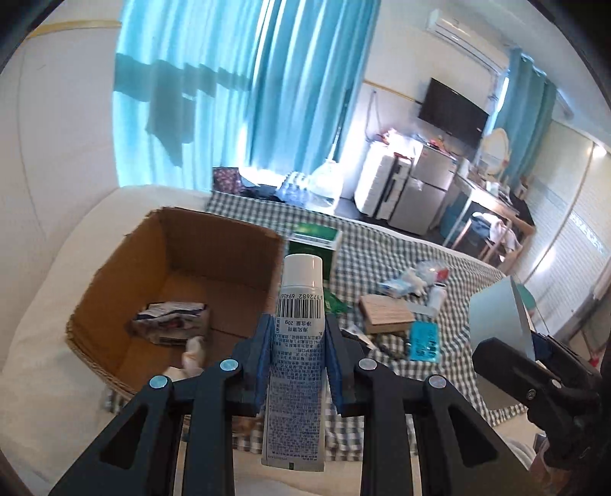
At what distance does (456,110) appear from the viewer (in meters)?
1.384

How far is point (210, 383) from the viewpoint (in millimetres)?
67

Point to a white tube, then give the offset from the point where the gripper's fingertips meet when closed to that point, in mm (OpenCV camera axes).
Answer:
(300, 343), offset (2, 2, -30)

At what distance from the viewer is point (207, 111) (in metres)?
1.040

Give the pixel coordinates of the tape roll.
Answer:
(496, 312)

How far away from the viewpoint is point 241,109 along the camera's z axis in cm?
162.7

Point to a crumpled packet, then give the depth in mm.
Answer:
(170, 322), 301 mm

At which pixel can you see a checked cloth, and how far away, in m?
[382, 248], 0.588 m

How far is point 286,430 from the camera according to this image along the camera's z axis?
84 millimetres

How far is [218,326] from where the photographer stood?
0.361m

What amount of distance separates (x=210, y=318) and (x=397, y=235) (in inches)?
21.98

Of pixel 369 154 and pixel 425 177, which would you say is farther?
pixel 369 154

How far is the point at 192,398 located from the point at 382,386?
62 millimetres

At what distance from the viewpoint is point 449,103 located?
4.479ft

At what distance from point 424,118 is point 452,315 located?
185.5 centimetres

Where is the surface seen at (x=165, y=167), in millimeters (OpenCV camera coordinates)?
(-582, -410, 859)

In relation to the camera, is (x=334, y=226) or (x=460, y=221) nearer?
(x=334, y=226)

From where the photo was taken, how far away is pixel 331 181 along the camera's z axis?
5.333 feet

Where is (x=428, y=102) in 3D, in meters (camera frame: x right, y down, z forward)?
(1.105, -1.331, 1.415)

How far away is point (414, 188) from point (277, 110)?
53.15 inches

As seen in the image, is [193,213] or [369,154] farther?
[369,154]

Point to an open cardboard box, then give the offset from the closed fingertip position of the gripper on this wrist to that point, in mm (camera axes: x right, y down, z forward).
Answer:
(221, 248), offset (-123, -54, 240)
